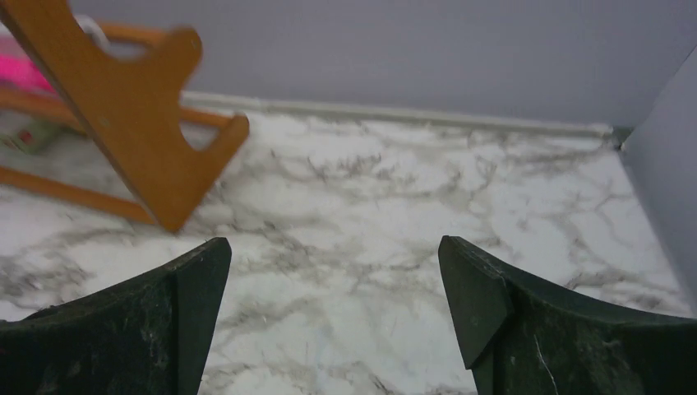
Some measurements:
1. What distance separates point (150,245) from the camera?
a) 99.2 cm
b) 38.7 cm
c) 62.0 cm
b) 38.7 cm
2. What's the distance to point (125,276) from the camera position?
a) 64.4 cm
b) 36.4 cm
b) 36.4 cm
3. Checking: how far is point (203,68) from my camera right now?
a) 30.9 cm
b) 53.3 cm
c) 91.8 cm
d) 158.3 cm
b) 53.3 cm
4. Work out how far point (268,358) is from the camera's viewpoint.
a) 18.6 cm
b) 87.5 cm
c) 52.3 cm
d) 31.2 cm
d) 31.2 cm
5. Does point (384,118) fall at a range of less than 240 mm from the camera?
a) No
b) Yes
a) No
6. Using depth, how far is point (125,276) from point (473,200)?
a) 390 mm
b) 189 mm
a) 390 mm
